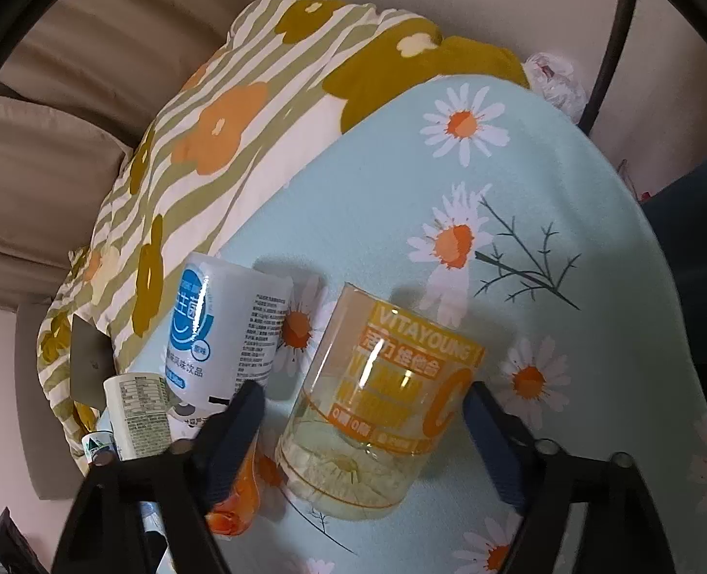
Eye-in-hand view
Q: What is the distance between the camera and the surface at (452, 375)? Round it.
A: 9 centimeters
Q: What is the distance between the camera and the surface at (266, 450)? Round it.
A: 17 centimeters
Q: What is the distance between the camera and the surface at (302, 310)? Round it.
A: 17 centimeters
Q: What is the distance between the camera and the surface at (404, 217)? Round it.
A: 15 centimeters
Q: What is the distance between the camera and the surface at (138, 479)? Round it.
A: 5 centimeters
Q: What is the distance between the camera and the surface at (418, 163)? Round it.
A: 16 centimeters
